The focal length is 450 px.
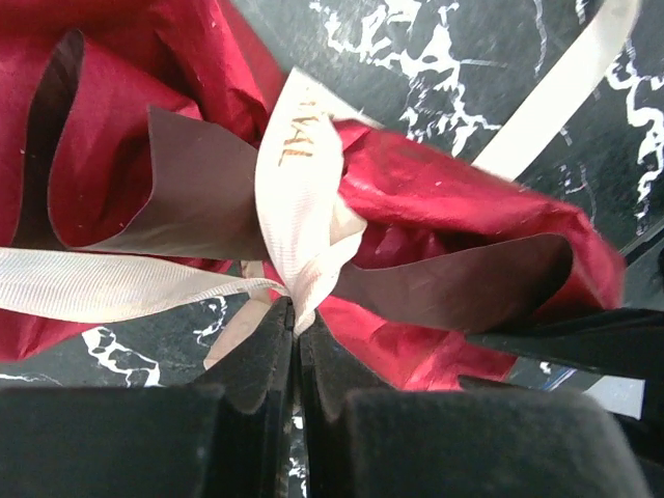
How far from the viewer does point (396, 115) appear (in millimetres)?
232

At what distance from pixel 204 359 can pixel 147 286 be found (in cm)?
11.1

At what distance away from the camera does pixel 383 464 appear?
0.031 m

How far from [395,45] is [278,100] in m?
0.071

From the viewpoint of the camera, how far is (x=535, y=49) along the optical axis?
0.249 m

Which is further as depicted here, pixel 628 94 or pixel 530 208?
pixel 628 94

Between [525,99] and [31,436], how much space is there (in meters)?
0.283

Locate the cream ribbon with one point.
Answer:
(301,187)

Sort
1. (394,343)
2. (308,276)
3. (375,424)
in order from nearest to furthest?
(375,424) → (308,276) → (394,343)

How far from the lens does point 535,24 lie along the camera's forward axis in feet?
0.792

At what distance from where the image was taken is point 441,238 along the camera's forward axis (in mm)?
195

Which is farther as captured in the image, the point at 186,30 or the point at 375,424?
the point at 186,30

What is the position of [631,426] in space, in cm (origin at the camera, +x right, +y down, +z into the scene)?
(11.9, 7.1, 18.5)

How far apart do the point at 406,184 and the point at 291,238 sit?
6.2 centimetres

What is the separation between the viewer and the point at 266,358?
0.091 metres

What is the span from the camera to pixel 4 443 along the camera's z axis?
2.9cm

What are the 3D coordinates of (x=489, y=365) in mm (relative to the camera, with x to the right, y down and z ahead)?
(79, 59, 230)

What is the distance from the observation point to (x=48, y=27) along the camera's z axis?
157mm
